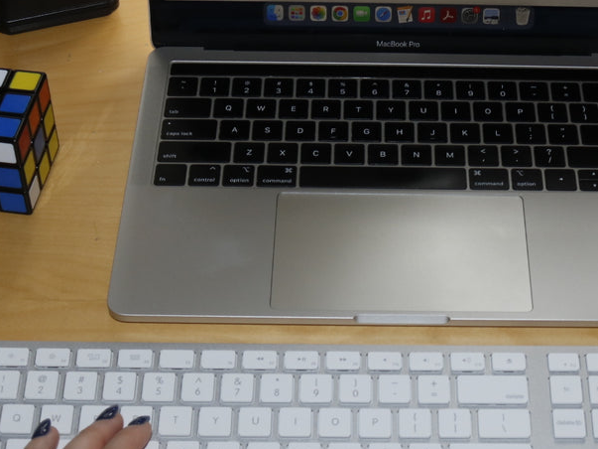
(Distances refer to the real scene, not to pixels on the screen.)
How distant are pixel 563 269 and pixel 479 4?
0.24 m

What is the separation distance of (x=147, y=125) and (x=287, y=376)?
265 millimetres

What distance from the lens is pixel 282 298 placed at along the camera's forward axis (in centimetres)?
81

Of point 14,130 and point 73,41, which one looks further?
point 73,41

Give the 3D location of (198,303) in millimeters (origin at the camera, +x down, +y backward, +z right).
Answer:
(57, -810, -71)

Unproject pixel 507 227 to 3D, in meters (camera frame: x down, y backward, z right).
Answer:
(0.00, -0.84, 0.16)

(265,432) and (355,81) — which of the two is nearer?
(265,432)

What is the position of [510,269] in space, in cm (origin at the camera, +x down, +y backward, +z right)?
(3, -82, 16)

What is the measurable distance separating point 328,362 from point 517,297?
15 cm

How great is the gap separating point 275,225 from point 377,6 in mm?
212

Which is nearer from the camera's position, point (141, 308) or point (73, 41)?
point (141, 308)

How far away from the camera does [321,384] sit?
29.7 inches

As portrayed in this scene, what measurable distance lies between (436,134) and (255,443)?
1.00ft

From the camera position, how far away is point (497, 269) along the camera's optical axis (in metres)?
0.82

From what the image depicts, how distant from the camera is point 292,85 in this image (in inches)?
36.5

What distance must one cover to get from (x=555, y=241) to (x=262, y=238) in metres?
0.22

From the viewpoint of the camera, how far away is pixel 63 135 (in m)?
0.94

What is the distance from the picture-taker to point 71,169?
0.92 metres

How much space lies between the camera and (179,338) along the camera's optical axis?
0.80 meters

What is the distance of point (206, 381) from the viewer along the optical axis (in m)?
0.76

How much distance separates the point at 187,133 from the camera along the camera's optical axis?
0.90m
